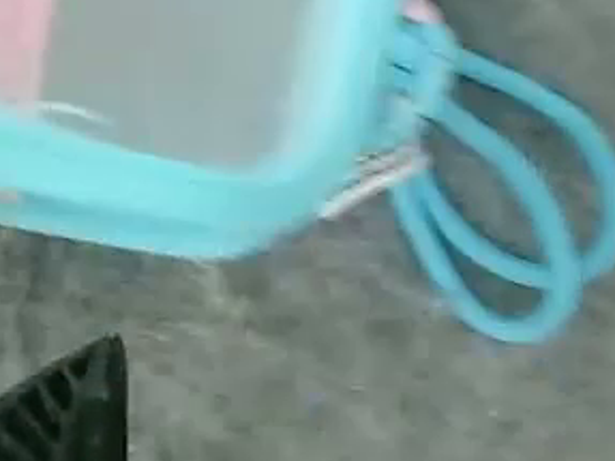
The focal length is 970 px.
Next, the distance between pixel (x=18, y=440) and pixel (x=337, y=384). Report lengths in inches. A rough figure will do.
The distance is about 6 inches.
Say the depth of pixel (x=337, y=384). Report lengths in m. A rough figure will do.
It's roughly 0.25 meters from the lens.
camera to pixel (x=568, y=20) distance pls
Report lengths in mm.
About 230 millimeters.
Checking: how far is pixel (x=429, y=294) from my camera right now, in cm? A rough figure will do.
Approximately 24 centimeters.
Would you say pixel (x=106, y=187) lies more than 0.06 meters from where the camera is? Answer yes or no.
Yes.
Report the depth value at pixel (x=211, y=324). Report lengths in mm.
Depth: 238 millimeters.
